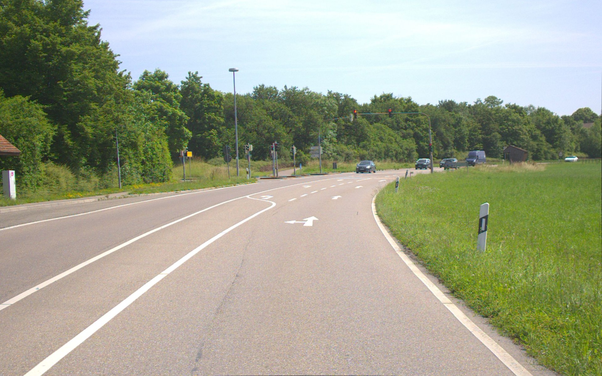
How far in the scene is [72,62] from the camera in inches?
2411

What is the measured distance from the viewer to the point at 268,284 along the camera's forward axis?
44.6 feet

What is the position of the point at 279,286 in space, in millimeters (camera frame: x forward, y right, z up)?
(13505, -249, -1280)

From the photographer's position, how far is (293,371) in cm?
788

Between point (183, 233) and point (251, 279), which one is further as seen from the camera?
point (183, 233)

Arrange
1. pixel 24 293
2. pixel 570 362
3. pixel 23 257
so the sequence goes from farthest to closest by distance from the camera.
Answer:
1. pixel 23 257
2. pixel 24 293
3. pixel 570 362

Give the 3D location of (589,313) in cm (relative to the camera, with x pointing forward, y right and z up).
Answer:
(973, 263, -116)

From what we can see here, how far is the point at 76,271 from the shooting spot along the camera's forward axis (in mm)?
15284

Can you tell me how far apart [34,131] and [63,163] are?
23.6 feet

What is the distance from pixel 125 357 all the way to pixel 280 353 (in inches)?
48.3

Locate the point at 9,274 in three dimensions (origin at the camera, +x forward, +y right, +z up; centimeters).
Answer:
(1492, -402, -124)

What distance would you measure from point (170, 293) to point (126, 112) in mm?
55046

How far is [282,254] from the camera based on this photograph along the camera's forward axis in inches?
724

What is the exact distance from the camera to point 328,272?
15211 mm

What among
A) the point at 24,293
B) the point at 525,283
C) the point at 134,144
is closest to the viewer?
the point at 525,283

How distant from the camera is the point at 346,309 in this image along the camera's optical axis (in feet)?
37.2

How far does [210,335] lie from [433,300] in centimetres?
340

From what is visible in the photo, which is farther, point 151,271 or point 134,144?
point 134,144

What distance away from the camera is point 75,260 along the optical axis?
1697 cm

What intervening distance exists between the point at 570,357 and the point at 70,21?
2310 inches

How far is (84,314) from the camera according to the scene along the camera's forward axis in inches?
427

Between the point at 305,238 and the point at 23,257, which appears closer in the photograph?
the point at 23,257

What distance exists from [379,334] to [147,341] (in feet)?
6.82
